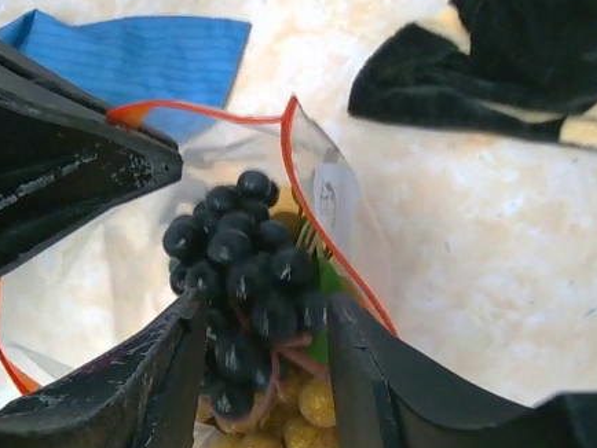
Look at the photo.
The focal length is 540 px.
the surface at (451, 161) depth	41.6 cm
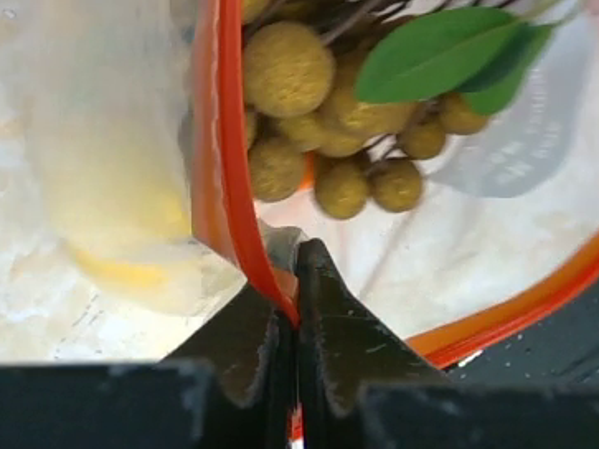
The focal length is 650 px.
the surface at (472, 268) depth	40.9 cm
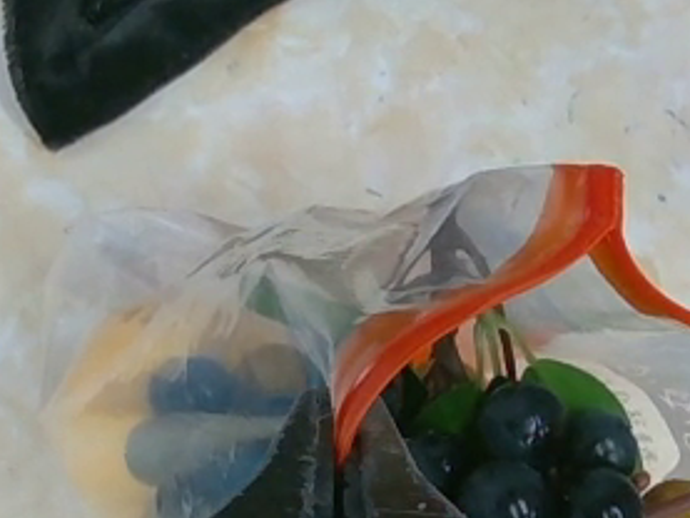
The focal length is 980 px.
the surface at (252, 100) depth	42.6 cm
